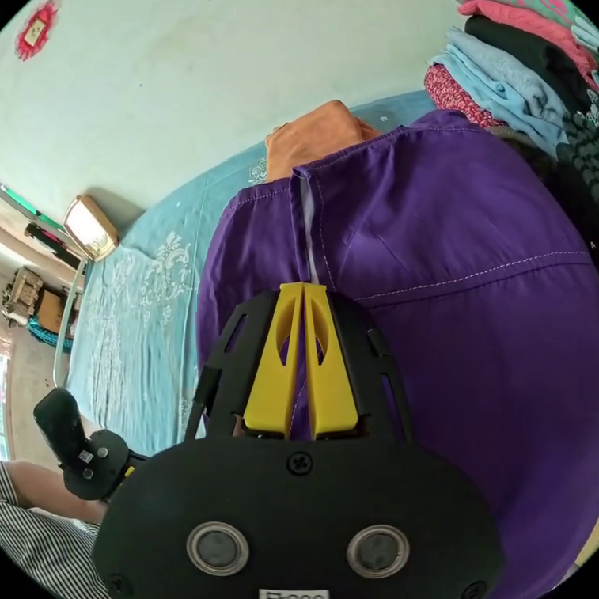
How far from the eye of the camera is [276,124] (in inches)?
28.32

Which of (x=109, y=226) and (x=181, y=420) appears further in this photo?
(x=109, y=226)

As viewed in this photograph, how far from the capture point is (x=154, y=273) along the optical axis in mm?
732

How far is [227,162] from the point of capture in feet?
2.596

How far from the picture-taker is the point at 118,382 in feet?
2.027

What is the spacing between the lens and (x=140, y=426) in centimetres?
49.9

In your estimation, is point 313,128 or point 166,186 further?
point 166,186

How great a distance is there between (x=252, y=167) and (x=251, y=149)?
146mm

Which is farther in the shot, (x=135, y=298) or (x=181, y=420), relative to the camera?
(x=135, y=298)

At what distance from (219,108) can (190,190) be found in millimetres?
370

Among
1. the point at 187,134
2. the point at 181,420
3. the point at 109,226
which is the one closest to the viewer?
the point at 181,420

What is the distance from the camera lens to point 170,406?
0.482 m

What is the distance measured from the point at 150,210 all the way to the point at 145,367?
85.1 centimetres

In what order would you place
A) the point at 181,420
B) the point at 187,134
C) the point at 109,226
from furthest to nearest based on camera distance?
the point at 109,226 > the point at 187,134 > the point at 181,420

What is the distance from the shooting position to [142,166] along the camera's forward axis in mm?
781

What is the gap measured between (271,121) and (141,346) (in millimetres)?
963

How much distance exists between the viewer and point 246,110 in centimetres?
65.6

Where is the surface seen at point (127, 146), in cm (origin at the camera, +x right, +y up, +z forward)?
(-78.6, 68.4, 67.1)

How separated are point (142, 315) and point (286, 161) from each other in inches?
27.46

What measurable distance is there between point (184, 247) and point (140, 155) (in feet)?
1.913

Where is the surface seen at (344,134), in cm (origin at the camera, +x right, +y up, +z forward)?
(11.6, 42.6, 47.0)

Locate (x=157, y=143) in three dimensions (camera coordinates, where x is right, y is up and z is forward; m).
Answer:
(-0.628, 0.677, 0.704)

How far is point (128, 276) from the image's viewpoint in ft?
2.763
